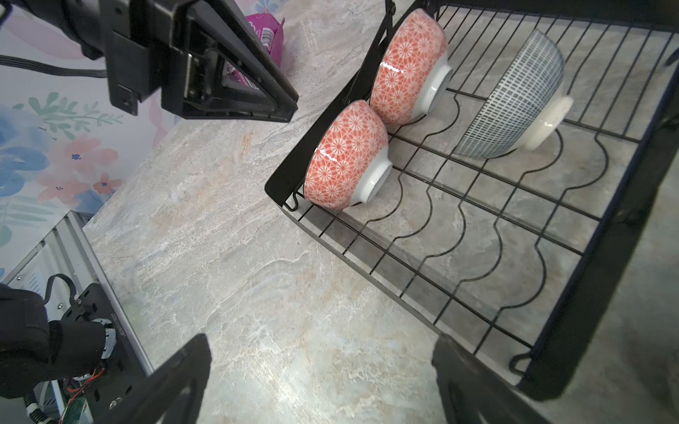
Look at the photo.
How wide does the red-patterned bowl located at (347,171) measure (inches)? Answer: The physical width of the red-patterned bowl located at (347,171) comes out to 2.9 inches.
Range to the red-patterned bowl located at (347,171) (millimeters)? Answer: The range from the camera to the red-patterned bowl located at (347,171) is 225 millimeters.
